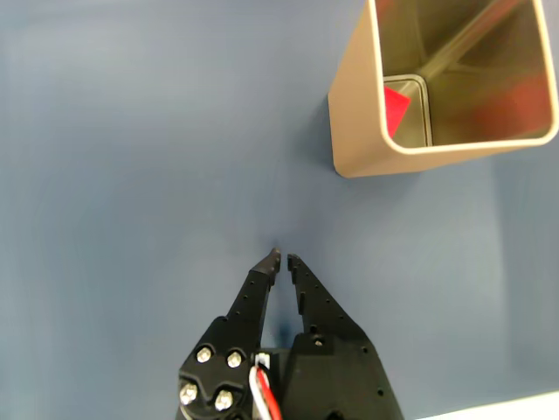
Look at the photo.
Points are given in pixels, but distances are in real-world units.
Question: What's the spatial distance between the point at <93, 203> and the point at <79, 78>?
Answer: 10.0 centimetres

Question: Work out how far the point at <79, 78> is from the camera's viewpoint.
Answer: 16.7 centimetres

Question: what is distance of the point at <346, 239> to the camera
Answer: 16.0 centimetres

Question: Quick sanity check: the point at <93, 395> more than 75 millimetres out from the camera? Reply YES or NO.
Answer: YES

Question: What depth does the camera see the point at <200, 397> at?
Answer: 6.6 centimetres

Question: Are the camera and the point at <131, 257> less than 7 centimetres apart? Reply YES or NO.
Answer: NO

